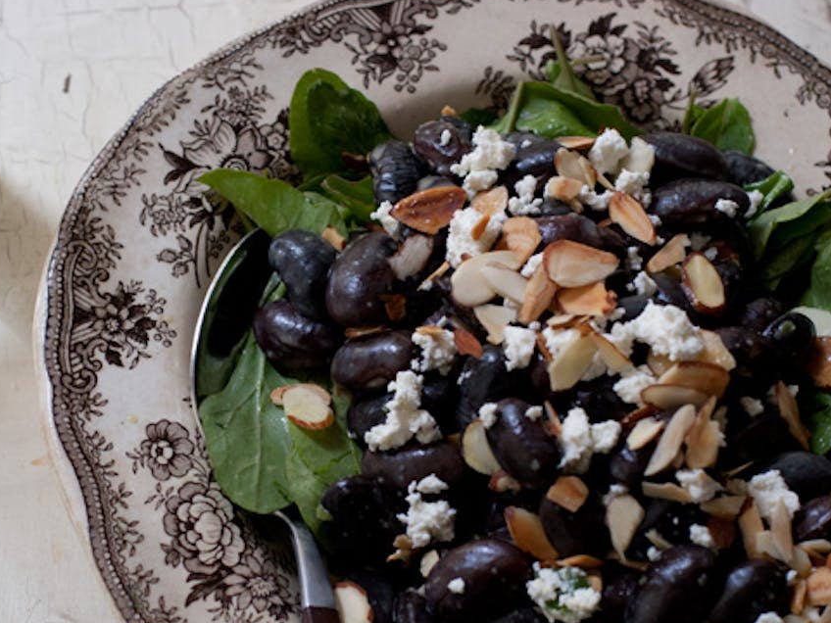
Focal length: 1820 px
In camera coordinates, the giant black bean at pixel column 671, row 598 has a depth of 433 mm.
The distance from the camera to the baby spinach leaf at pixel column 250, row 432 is 499 mm.
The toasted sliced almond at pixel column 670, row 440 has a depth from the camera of 441 mm.
